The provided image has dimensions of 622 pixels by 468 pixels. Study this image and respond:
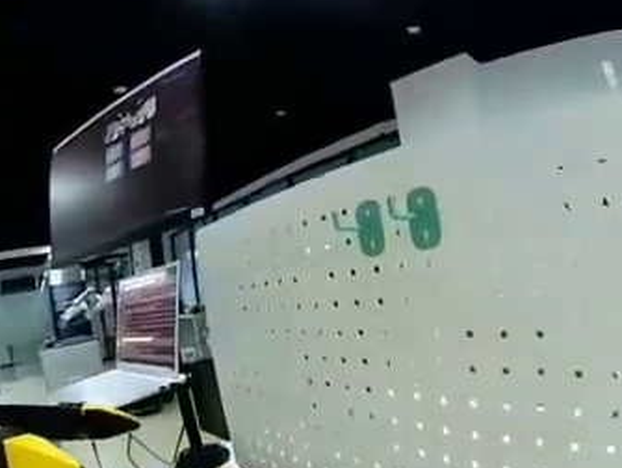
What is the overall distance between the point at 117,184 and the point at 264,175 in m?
4.053

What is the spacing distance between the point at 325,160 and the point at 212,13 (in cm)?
233.6

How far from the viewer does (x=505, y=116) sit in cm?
257.3

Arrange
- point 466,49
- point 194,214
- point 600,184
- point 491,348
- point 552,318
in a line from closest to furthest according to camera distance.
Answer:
point 600,184 → point 552,318 → point 491,348 → point 194,214 → point 466,49

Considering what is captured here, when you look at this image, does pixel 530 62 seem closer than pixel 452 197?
No

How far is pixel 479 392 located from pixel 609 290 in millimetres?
117

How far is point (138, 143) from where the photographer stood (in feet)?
2.536

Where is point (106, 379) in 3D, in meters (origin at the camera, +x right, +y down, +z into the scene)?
(-0.518, 0.334, 0.834)

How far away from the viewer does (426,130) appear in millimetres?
2846

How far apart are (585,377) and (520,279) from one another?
7.6cm

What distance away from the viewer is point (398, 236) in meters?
0.293

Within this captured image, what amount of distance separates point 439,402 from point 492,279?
104 millimetres

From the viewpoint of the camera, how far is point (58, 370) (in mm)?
3311

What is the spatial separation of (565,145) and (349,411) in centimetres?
28.6

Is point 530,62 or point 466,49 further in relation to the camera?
point 466,49

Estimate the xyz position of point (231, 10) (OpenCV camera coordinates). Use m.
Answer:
(-0.531, -1.457, 2.199)

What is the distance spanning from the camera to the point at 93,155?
0.849 m

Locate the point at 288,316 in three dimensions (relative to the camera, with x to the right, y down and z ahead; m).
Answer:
(-0.023, 0.084, 0.395)

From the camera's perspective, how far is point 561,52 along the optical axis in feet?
7.233

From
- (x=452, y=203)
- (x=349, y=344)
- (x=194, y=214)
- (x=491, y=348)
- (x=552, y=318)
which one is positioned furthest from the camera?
(x=194, y=214)

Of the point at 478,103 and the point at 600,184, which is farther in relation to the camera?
the point at 478,103

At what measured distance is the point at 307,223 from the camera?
37.4cm

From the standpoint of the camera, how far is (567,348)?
0.638 ft
